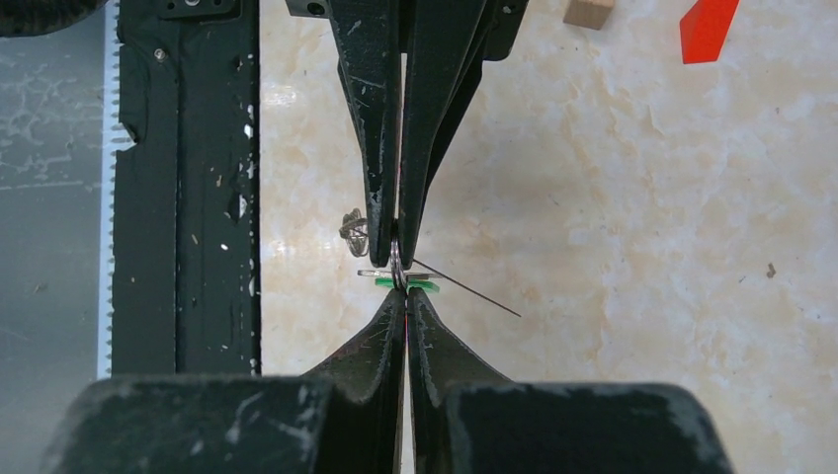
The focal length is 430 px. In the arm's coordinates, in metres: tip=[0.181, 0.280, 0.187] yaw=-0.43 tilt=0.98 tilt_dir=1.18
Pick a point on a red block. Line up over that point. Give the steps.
Red block: pixel (706, 22)
Spot straight below the gripper: (424, 292)
Offset right in the image ≈ 0.202 m
Offset up in the image ≈ 0.194 m
Image right, in the arm's axes = (cos(yaw), sin(yaw)) = (cos(-0.43), sin(-0.43)) = (0.909, -0.417)
Image up, in the arm's axes = (-sin(yaw), cos(yaw)) = (0.417, 0.909)
Move = offset right · image right + offset up · image up = 0.202 · (0.909, -0.417) + 0.194 · (0.417, 0.909) = (0.265, 0.092) m
Goal = tip + move = (0.181, 0.280) + (0.265, 0.092) = (0.446, 0.372) m
Length of the move = √(0.265² + 0.092²) = 0.281 m
Already lined up (within 0.02 m)? 0.281 ≥ 0.02, so no
